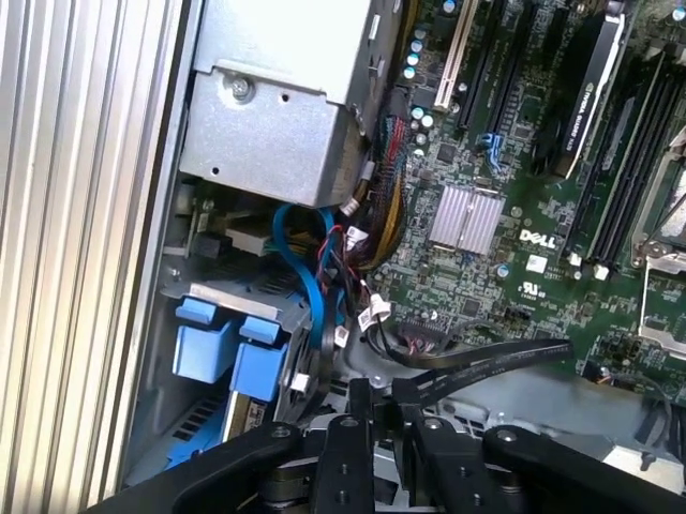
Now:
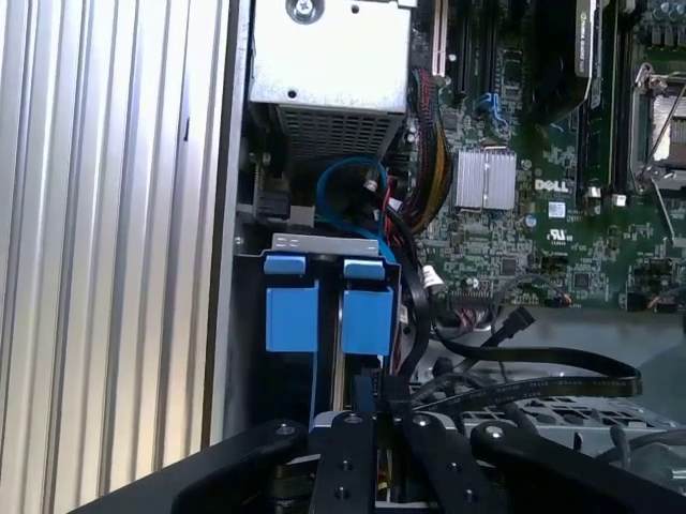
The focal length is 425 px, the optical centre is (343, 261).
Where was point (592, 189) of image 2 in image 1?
[573, 255]
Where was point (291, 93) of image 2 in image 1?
[214, 170]
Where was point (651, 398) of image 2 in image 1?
hidden
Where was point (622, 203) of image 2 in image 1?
[601, 277]
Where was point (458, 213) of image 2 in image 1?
[431, 247]
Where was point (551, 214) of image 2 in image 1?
[529, 267]
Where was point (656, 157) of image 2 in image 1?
[664, 233]
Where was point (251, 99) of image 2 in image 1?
[179, 168]
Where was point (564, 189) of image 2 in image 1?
[551, 244]
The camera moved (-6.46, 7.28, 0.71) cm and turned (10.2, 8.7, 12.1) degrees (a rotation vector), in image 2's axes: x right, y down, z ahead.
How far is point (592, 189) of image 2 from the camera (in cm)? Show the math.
Match in image 1: (573, 255)
Lens distortion: small
With the camera's turn undone = (573, 255) rotated by (-10.2, -8.7, -12.1) degrees = (498, 290)
Disparity in y = 290 - 189 = 101 px
Pixels from centre = 290 - 261 = 29 px
Depth = (focal length * move down - pixels from centre * move ahead) / disparity = (425 * 7.28 - 29 * 0.71) / 101 = (3094 - 20.59) / 101 = 3073.41 / 101 = 30.4 cm
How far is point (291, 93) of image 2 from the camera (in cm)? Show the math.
Match in image 1: (214, 170)
Lens distortion: small
With the camera's turn undone = (214, 170) rotated by (-10.2, -8.7, -12.1) degrees = (133, 281)
Disparity in y = 281 - 93 = 188 px
Pixels from centre = 281 - 261 = 20 px
Depth = (focal length * move down - pixels from centre * move ahead) / disparity = (425 * 7.28 - 20 * 0.71) / 188 = (3094 - 14.2) / 188 = 3079.8 / 188 = 16.4 cm
